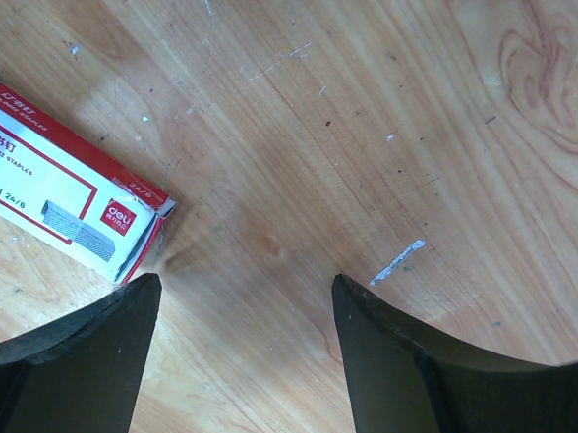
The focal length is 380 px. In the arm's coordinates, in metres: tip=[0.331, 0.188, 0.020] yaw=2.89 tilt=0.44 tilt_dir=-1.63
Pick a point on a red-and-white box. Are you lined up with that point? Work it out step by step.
Red-and-white box: at (19, 162)
Spot straight below the gripper: (246, 276)
Offset right in the picture ≈ -0.073 m
Offset up in the picture ≈ 0.049 m
Picture right, in the arm's axes = (cos(yaw), sin(yaw)) = (cos(2.89), sin(2.89)) = (-0.969, 0.249)
Picture up, in the arm's axes = (-sin(yaw), cos(yaw)) = (-0.249, -0.969)
Move = offset right × picture right + offset up × picture up = -0.073 × (-0.969, 0.249) + 0.049 × (-0.249, -0.969) = (0.059, -0.066) m
New position = tip + move = (0.331, 0.188) + (0.059, -0.066) = (0.390, 0.122) m
Length of the move = √(0.059² + (-0.066)²) = 0.089 m
Lined up (within 0.02 m)? 0.089 ≥ 0.02, so no
